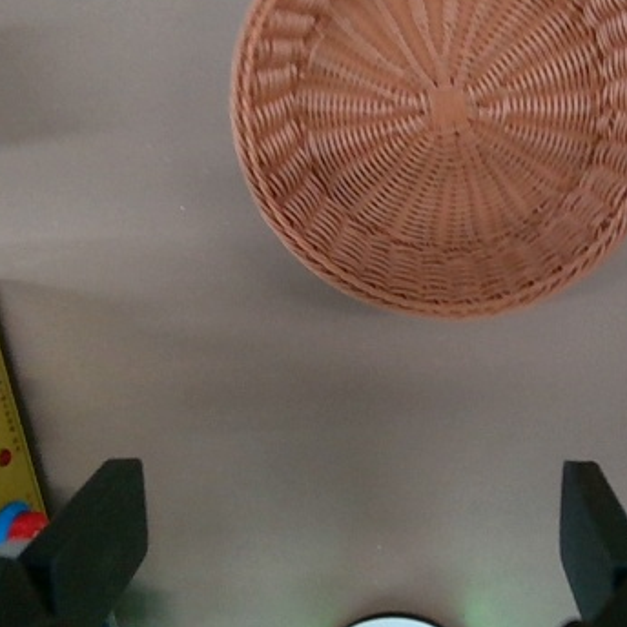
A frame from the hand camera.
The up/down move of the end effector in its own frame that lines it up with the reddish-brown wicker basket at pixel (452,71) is 5in up.
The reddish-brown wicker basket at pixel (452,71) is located 15in from the end effector's fingertips.
